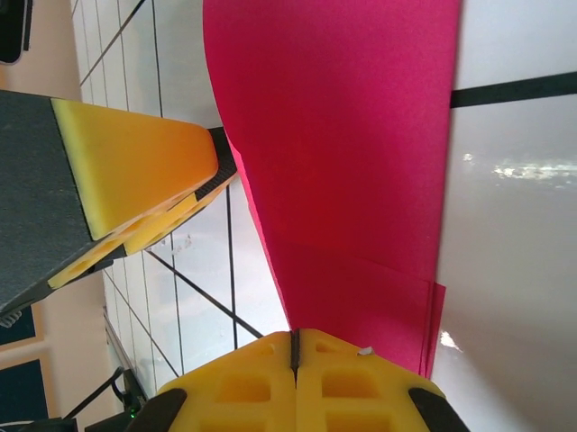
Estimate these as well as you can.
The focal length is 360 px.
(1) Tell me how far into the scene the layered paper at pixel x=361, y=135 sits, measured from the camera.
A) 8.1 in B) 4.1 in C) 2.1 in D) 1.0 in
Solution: B
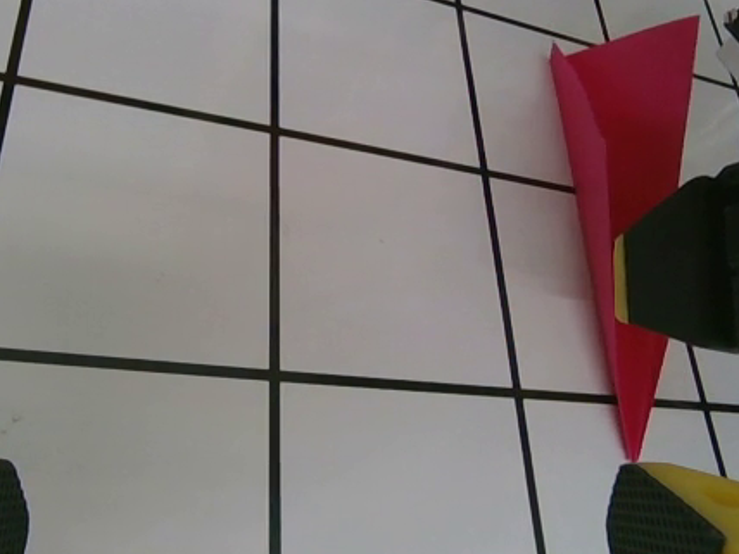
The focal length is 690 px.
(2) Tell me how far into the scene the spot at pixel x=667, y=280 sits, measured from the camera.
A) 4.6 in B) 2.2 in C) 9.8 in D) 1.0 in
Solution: C
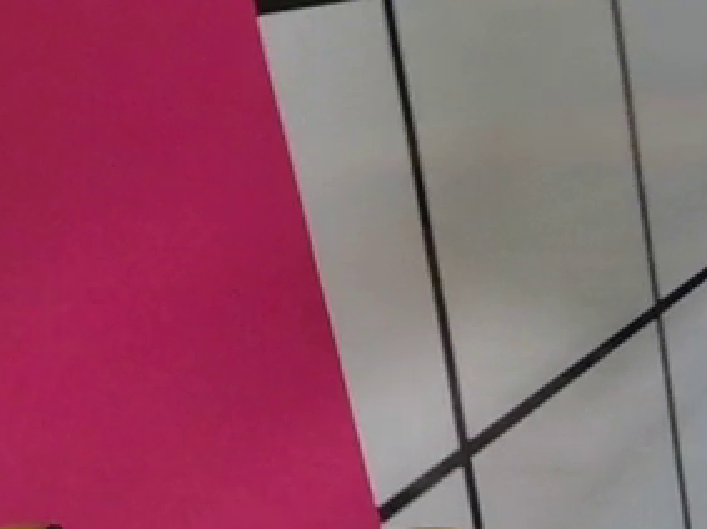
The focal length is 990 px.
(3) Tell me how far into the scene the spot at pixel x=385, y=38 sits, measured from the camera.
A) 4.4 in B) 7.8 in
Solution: B
